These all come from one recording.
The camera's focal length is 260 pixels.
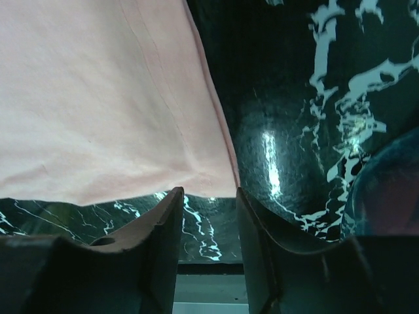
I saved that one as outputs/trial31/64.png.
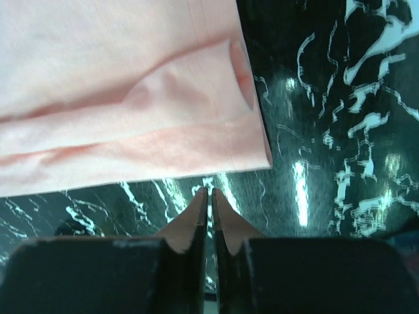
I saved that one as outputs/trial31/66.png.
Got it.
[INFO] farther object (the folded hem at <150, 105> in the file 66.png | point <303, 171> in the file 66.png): point <303, 171> in the file 66.png
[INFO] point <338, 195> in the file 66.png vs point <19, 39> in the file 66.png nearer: point <19, 39> in the file 66.png
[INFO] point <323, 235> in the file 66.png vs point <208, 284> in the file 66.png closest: point <323, 235> in the file 66.png
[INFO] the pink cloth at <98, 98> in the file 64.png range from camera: 14.4 cm
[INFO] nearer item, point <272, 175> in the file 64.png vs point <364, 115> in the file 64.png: point <364, 115> in the file 64.png
